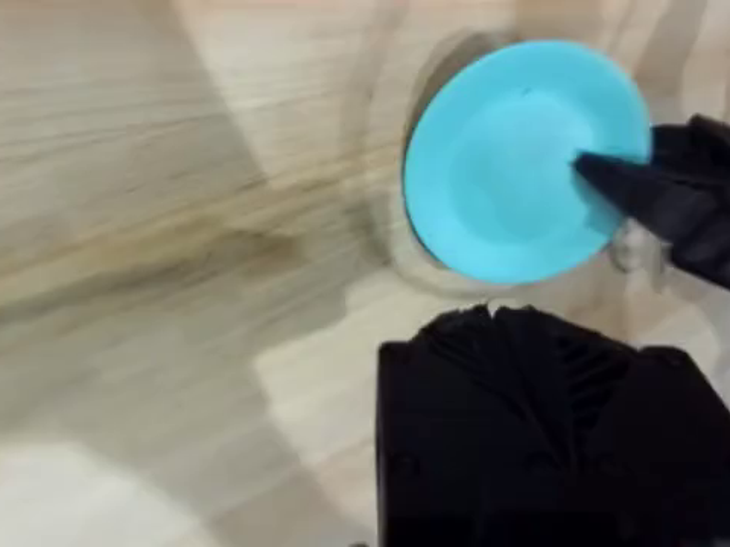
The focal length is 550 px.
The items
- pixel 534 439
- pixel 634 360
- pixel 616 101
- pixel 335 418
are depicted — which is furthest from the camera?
pixel 335 418

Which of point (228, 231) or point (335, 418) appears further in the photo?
point (335, 418)

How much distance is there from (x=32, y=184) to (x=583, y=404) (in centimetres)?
18.1

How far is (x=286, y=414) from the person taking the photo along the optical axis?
0.904 ft

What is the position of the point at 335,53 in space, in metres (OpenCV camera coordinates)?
(-0.012, -0.086, 0.219)

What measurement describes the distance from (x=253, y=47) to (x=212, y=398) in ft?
0.488

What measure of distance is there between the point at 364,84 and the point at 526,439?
0.520 ft

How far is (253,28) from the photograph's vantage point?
198mm

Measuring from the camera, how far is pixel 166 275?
21.6cm

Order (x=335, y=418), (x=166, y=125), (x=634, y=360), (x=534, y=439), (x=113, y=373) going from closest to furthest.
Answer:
(x=534, y=439), (x=634, y=360), (x=166, y=125), (x=113, y=373), (x=335, y=418)

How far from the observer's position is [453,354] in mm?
165

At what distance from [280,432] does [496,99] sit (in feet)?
0.620

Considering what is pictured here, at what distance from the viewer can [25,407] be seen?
20.6cm

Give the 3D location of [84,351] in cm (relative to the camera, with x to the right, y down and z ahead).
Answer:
(-10.6, 3.0, 21.0)

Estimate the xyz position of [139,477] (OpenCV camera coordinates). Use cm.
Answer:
(-10.0, 9.0, 24.3)

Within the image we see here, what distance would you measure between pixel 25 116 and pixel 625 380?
0.194m

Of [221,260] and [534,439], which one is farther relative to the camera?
[221,260]

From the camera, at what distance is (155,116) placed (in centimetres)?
19.1

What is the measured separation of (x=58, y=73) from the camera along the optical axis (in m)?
0.171

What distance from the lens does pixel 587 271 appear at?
37.4 centimetres

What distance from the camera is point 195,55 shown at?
0.626 ft

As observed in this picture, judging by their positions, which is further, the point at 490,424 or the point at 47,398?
the point at 47,398

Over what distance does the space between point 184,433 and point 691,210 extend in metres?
0.247
